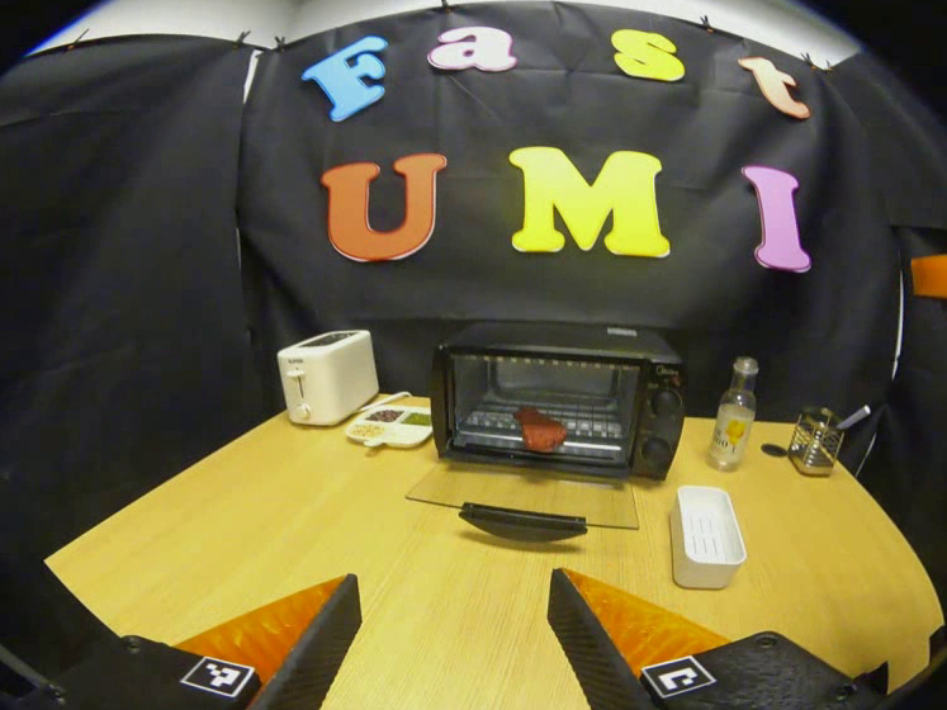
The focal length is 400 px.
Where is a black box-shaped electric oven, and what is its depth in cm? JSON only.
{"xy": [557, 394], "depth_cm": 72.1}
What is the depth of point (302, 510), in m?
0.488
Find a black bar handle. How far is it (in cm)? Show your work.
Location: (525, 522)
Edges: (459, 516), (584, 532)
Span in the image = √((584 - 459)² + (532 - 516)²) = 126 px
True span ≈ 13.7 cm
Distance from the camera = focal length · true span / span in the image = 400 · 13.7 / 126 = 43.5 cm
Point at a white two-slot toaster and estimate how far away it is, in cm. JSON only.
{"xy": [326, 374], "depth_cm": 69.1}
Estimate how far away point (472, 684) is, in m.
0.257
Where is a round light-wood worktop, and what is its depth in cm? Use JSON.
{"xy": [364, 540], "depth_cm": 43.6}
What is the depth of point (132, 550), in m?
0.363
